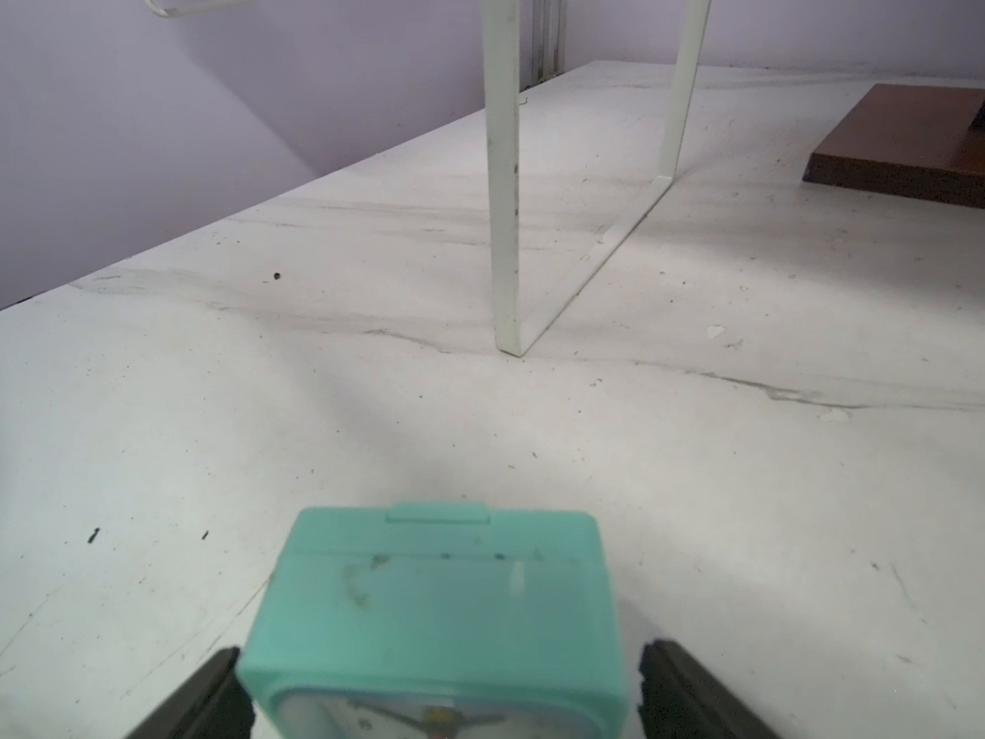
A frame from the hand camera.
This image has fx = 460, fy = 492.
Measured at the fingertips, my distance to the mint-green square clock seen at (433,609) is 2.9cm.
